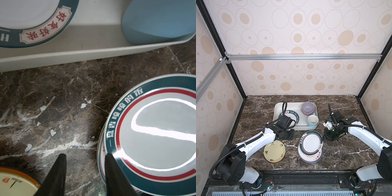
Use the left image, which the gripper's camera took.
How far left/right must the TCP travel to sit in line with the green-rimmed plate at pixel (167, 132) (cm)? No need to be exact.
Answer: right by 14
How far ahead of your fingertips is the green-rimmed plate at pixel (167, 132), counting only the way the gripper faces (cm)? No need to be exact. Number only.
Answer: 7
